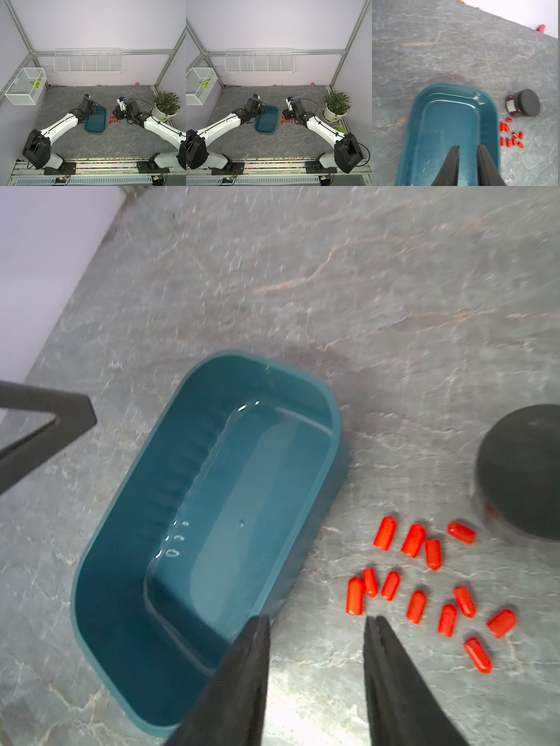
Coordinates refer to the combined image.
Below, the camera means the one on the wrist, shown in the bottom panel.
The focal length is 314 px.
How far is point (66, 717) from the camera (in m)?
0.295
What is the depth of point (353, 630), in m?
0.228
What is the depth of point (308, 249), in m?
0.361
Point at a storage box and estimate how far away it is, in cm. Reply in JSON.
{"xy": [119, 563], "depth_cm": 27.7}
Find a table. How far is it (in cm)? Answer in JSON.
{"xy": [493, 283], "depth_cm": 26.8}
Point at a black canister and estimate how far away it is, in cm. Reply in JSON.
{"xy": [553, 471], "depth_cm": 16.2}
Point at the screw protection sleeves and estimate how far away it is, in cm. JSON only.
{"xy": [413, 540], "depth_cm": 22.3}
